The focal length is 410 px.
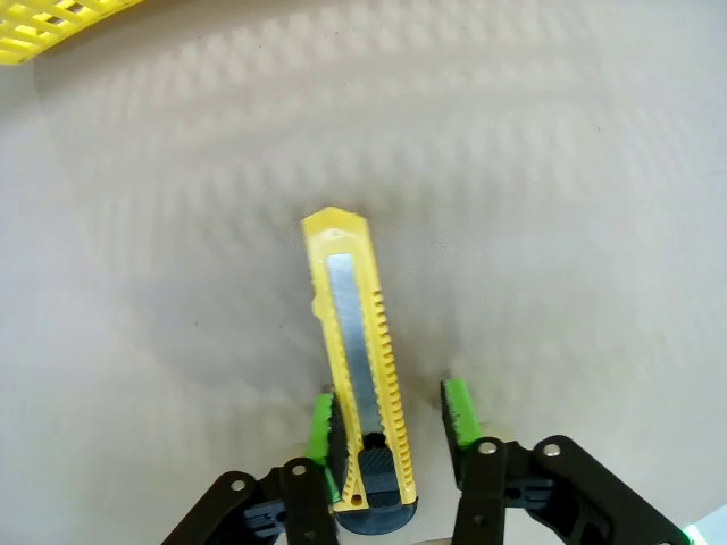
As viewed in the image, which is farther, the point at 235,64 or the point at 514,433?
the point at 514,433

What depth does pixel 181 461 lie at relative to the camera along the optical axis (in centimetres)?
16.9

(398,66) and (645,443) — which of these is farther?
(645,443)

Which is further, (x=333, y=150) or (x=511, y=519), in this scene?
(x=511, y=519)

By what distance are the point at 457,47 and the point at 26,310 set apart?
0.232 meters

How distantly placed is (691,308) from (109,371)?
0.276 m

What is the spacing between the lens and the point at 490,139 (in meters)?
0.143

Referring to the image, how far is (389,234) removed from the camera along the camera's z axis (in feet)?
0.490

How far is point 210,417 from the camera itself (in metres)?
0.164

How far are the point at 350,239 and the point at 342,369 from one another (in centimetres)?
4.7

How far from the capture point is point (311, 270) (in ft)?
0.499

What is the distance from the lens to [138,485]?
0.567ft

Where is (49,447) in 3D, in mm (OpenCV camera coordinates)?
(-179, 99, 173)

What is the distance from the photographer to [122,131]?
14.4cm

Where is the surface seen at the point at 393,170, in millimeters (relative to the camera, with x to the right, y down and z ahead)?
(12, -38, 146)

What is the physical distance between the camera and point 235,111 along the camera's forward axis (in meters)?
0.143

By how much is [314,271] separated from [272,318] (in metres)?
0.029

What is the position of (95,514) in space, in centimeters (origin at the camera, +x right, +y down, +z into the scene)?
(-15.9, 14.3, 17.9)

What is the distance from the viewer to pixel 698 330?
0.153 meters

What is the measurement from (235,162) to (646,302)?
0.597 feet

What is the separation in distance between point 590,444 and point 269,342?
6.08 inches
